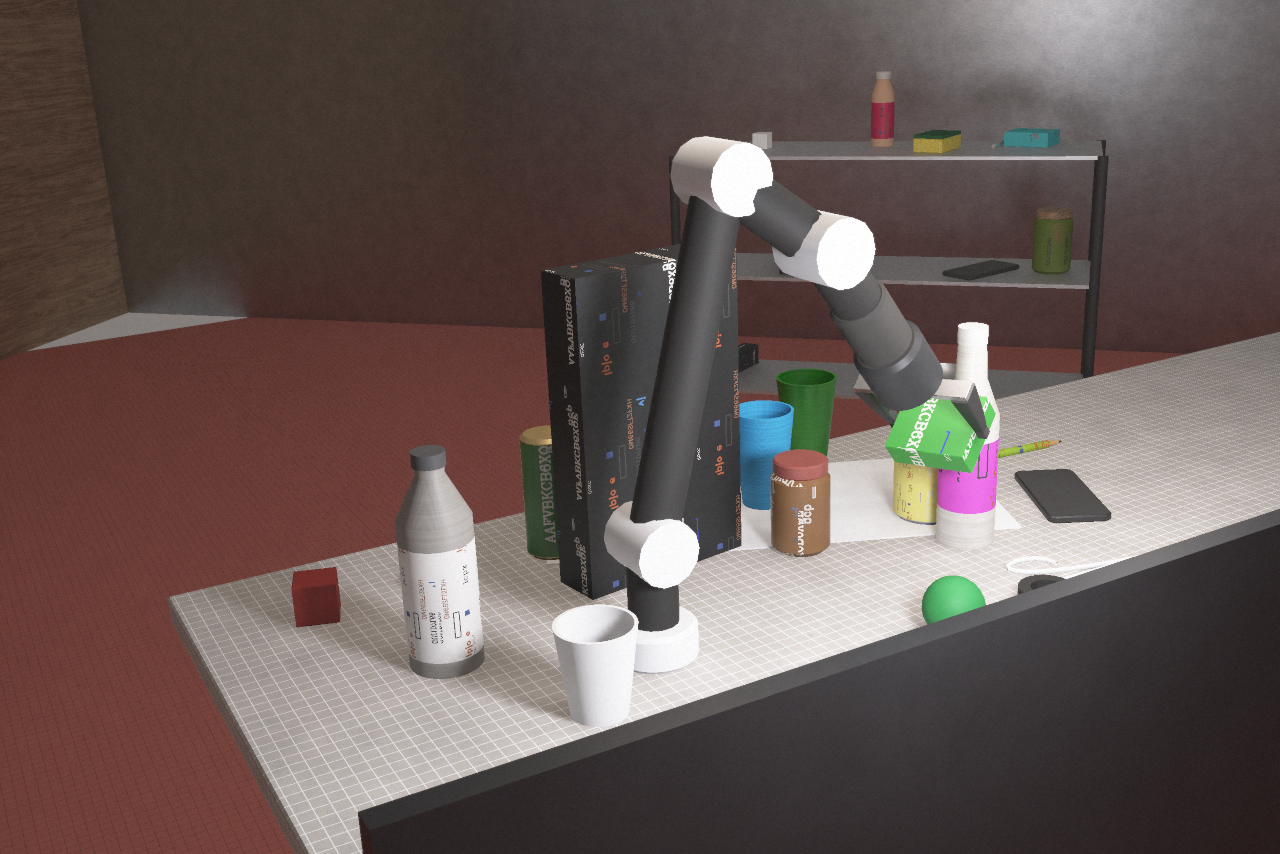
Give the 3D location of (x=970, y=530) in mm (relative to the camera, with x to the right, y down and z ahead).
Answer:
(341, 107, 1394)

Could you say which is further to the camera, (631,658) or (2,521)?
(2,521)

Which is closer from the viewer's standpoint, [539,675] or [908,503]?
[539,675]

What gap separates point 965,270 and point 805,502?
1.42m

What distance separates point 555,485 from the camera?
4.364 ft

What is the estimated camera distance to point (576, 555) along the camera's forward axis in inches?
52.29

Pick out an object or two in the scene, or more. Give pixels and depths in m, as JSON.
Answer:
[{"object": "box", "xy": [613, 403], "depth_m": 1.281}, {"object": "pen", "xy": [1026, 448], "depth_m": 1.667}]

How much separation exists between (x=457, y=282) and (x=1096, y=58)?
2491mm

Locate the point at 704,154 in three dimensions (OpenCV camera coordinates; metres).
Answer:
(0.052, -0.221, 1.094)

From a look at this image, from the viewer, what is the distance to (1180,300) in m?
4.59

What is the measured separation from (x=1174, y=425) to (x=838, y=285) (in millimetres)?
832

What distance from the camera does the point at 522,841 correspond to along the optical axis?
0.78 m

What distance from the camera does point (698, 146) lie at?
3.644ft

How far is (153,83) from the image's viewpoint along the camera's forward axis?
548.2cm

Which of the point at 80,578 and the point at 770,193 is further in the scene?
the point at 80,578

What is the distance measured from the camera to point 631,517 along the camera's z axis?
1169 mm

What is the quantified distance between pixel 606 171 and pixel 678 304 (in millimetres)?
4012

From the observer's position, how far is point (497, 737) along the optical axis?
43.09 inches
